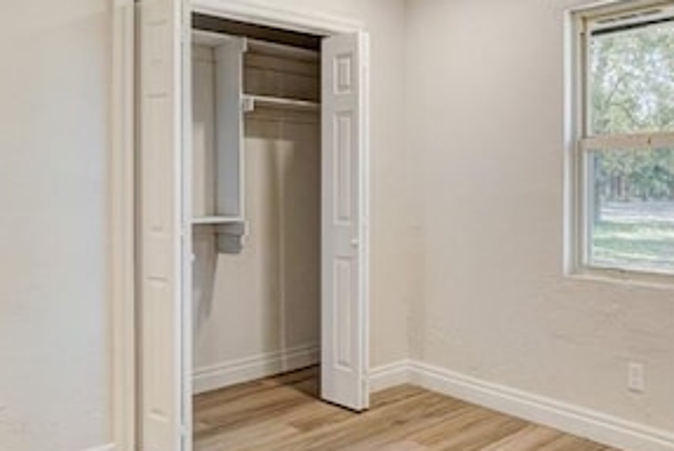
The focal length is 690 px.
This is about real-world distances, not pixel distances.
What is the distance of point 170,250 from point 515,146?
184 centimetres

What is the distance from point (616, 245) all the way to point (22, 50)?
2.79 meters

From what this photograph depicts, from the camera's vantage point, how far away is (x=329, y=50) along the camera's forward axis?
12.6ft

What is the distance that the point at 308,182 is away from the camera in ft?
15.8

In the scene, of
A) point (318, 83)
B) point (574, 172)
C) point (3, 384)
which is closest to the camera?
point (3, 384)

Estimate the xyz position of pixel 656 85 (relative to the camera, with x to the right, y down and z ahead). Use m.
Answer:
(1.52, -0.66, 3.11)

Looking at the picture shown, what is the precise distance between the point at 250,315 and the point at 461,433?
167 cm

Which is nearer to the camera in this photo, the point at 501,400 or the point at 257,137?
the point at 501,400

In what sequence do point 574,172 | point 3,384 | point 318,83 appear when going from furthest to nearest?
point 318,83 → point 574,172 → point 3,384

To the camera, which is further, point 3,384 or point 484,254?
point 484,254

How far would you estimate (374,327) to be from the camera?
4.20m

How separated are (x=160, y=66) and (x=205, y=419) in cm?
188

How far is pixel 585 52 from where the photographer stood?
340cm

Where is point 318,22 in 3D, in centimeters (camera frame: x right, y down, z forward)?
(-9, -110, 371)

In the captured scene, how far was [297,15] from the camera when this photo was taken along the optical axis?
3.64m

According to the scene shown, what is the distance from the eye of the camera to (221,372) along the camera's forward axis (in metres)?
4.44

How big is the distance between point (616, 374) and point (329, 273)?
1620mm

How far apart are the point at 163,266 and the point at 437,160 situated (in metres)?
1.76

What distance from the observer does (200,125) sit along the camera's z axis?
4.30m

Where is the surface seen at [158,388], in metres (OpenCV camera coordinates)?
(-0.76, 0.71, 3.17)

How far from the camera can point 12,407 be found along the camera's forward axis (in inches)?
115

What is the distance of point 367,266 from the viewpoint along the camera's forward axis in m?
3.85

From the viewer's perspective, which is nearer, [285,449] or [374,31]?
[285,449]
